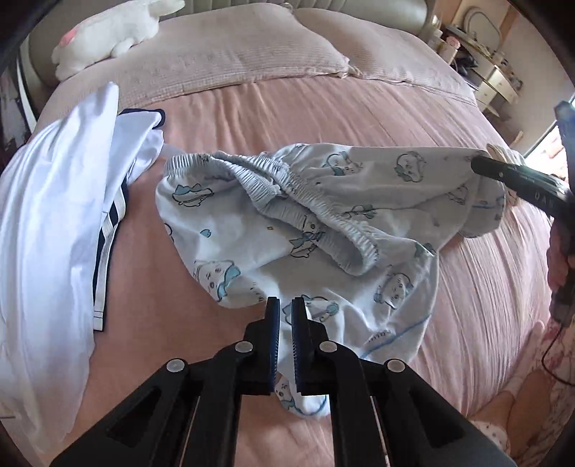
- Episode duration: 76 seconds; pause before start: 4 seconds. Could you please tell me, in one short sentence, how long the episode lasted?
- The episode lasted 76 seconds.
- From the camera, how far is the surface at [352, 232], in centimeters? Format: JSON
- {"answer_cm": 16.4}
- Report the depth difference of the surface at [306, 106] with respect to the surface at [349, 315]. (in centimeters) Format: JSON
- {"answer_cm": 12.2}
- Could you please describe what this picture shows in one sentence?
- A pale garment with a blue cartoon print and a gathered waistband lies on a bed with pinkish bedding, with black gripper jaws in the foreground and another black gripper at the right.
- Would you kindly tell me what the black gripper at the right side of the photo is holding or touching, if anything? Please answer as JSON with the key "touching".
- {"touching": "the end of the pale printed fabric"}
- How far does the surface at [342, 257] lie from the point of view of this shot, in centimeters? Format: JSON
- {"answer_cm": 16.8}
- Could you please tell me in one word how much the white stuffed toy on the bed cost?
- Unknown
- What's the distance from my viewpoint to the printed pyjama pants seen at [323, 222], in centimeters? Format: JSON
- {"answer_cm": 17.1}
